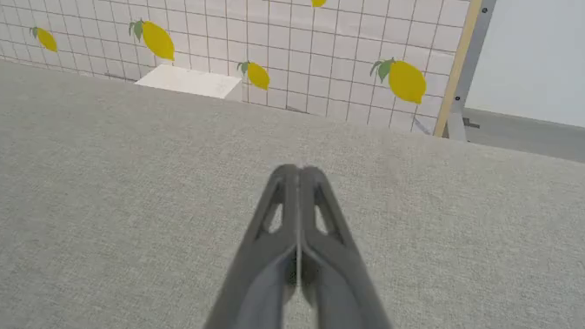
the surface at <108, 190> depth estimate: 33 centimetres.
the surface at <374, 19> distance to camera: 84 centimetres.
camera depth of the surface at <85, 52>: 109 centimetres.
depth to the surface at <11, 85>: 46 centimetres.
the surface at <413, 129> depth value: 94 centimetres.
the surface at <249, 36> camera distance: 94 centimetres.
